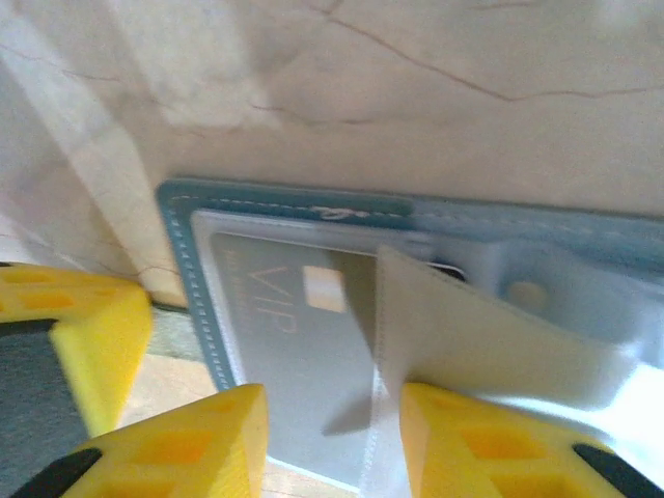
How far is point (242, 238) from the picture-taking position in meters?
0.085

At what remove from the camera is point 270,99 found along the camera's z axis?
73mm

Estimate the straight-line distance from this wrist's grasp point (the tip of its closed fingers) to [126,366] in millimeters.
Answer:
54

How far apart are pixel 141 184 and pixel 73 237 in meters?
0.040

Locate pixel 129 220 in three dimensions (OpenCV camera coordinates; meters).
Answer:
(-0.052, -0.008, 0.107)

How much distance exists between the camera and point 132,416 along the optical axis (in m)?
0.177

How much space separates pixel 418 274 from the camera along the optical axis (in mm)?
73

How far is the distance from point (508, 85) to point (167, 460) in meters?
0.083

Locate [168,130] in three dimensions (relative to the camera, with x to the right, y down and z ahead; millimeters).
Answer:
(-34, -25, 86)

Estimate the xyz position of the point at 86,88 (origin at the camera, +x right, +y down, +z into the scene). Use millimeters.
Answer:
(-52, -35, 88)

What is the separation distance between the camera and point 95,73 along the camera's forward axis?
0.278 ft

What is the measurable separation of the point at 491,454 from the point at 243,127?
75 millimetres

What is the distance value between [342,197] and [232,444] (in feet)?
0.150

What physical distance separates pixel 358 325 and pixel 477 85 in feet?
0.165

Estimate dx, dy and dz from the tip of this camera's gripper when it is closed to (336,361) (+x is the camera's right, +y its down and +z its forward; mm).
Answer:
(1, -9, 2)

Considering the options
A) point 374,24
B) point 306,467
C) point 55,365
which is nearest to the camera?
point 374,24

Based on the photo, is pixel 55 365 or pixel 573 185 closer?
pixel 573 185

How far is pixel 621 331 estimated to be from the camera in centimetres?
6.5

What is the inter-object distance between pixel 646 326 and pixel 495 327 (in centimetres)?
2.2

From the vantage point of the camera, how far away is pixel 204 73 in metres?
0.075

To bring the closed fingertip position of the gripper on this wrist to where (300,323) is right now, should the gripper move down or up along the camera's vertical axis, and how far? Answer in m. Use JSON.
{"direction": "up", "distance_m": 0.019}

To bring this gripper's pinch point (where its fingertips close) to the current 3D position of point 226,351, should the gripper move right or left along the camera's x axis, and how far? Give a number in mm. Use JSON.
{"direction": "left", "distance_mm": 28}

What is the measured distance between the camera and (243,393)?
0.272ft

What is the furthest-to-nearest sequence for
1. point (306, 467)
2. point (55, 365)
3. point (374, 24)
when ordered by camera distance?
point (306, 467) > point (55, 365) > point (374, 24)

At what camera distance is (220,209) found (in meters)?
0.086

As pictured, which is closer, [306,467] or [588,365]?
[588,365]
